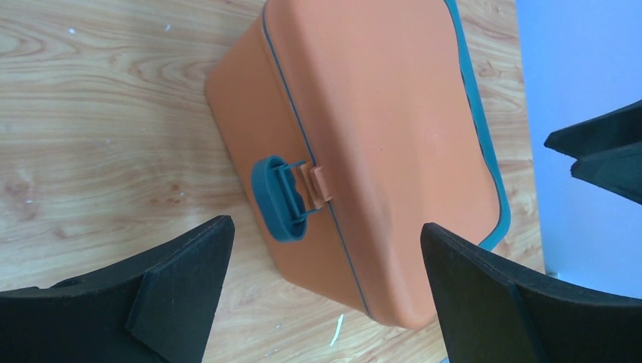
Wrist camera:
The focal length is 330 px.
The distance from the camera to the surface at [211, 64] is 0.281m.
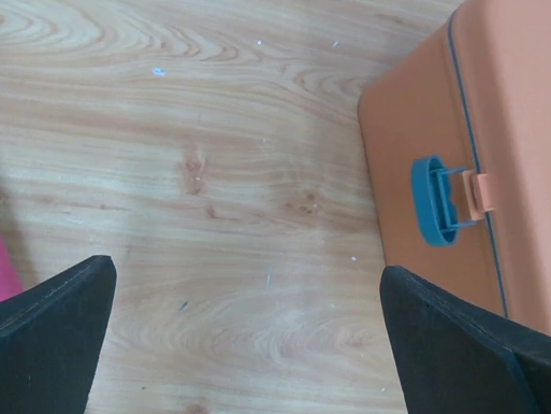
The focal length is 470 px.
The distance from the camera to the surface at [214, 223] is 0.338m.
